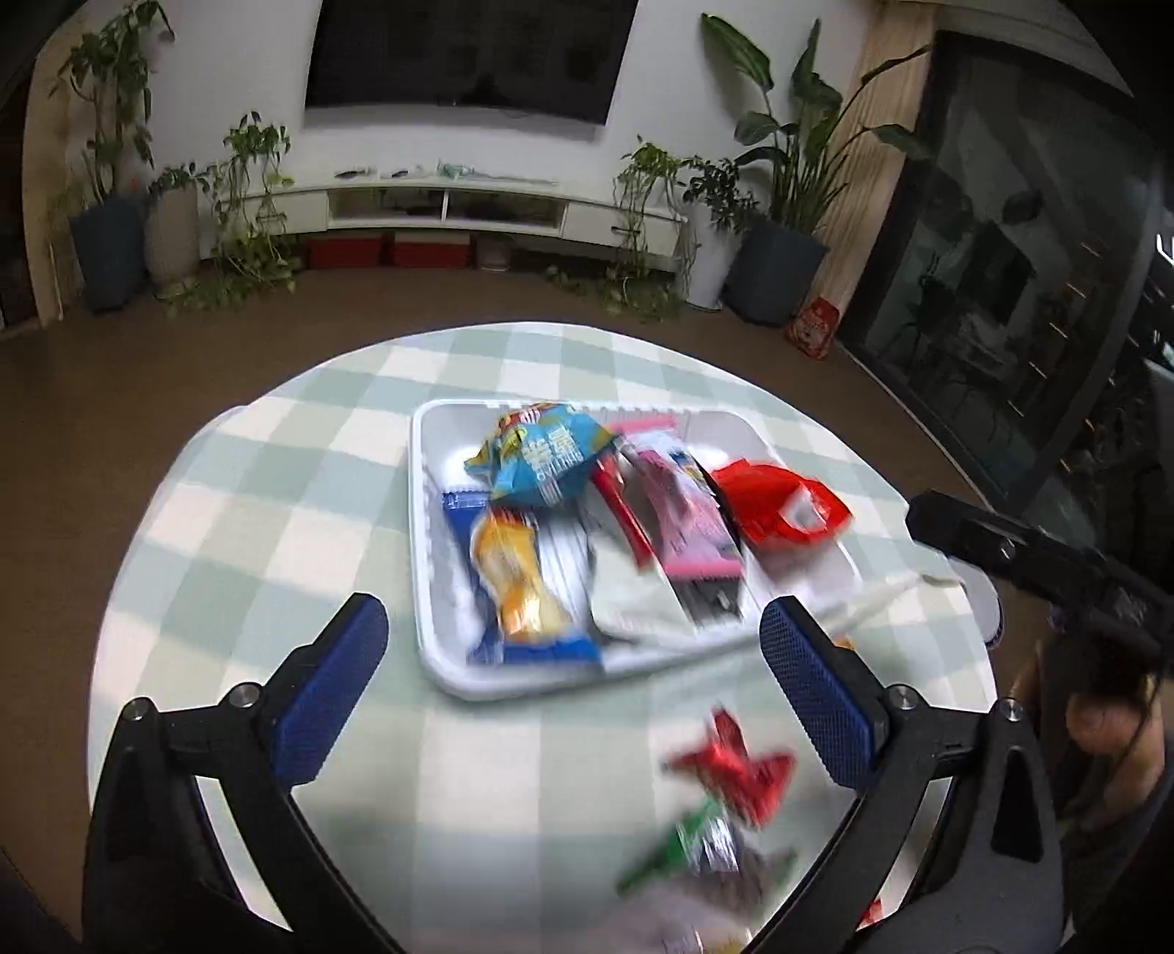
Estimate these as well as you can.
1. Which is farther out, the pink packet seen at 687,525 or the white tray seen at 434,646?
the pink packet
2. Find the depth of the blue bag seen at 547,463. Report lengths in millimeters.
approximately 243 mm
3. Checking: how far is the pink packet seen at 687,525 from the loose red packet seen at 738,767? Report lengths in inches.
approximately 5.1 in
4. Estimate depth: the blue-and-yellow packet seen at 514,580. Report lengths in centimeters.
approximately 19.9 cm
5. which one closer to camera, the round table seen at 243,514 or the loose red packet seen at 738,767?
the loose red packet
